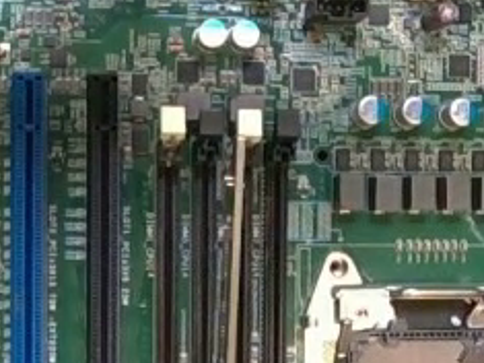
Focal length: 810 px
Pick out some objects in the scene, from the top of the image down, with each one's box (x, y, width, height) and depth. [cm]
- cylindrical capacitor: [391, 95, 35, 35], 22.9 cm
- cylindrical capacitor: [439, 97, 35, 35], 23.0 cm

